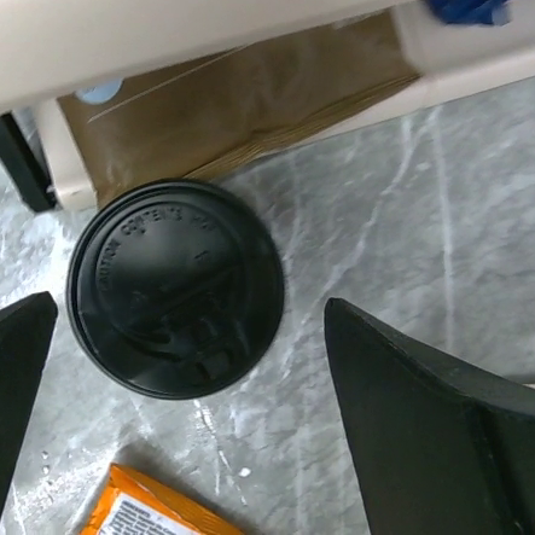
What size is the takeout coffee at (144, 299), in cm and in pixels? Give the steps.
Physical size ≈ 8.7 cm
Endpoints: (71, 325), (278, 255)
Size in the image = sqrt((278 - 71)^2 + (325 - 255)^2) = 219 px
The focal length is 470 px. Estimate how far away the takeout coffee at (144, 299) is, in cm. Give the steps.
Depth = focal length * physical size / size in the image = 470 * 8.7 / 219 = 18.7 cm
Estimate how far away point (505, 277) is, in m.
0.313
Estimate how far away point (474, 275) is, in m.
0.312
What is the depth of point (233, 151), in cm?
25.3
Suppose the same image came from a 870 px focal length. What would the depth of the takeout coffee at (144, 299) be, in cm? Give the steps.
Depth = focal length * physical size / size in the image = 870 * 8.7 / 219 = 34.6 cm
